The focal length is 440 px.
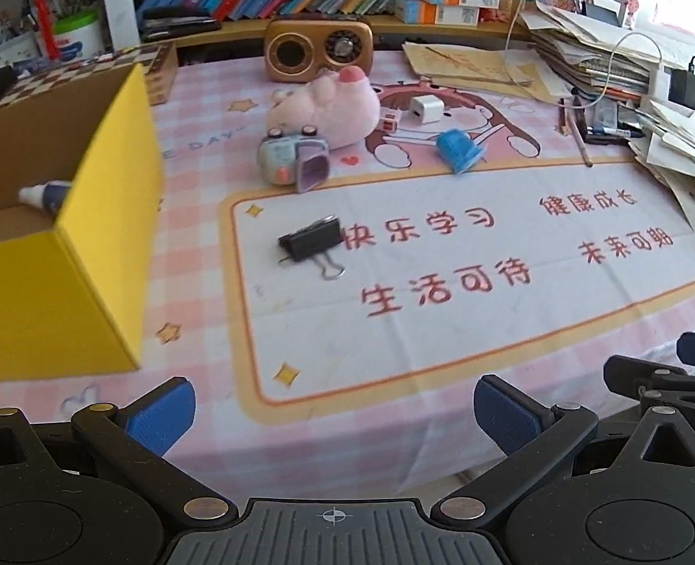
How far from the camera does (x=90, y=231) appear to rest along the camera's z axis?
0.19m

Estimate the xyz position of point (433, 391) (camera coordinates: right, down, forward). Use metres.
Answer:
(0.052, 0.065, 0.254)

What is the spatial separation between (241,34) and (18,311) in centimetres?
58.6

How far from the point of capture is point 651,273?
32.9 centimetres

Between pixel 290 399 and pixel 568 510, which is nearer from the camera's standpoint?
pixel 568 510

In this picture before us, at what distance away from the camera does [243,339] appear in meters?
0.27

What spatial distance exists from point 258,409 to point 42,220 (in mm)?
287

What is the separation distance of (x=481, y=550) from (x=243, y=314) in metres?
0.25

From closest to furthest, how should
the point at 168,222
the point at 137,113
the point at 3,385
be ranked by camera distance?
the point at 3,385 < the point at 137,113 < the point at 168,222

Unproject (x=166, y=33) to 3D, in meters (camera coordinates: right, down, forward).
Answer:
(-0.288, -0.397, 0.574)

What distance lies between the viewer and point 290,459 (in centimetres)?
23.8

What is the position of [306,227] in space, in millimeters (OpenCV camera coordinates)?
(-30, -40, 316)

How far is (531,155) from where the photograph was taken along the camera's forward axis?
44.3 cm

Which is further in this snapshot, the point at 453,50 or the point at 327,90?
the point at 453,50

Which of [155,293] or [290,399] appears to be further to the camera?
[155,293]

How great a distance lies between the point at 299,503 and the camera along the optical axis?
2.40 inches

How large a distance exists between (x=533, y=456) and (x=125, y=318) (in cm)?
23.2

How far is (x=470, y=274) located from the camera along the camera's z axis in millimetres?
317

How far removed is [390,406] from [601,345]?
16.5cm

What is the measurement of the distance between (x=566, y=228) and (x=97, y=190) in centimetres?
37.0

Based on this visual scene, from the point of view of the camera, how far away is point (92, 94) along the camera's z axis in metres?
0.30

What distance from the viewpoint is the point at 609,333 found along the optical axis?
0.28m

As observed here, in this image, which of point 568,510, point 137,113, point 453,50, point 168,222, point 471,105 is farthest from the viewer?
point 453,50
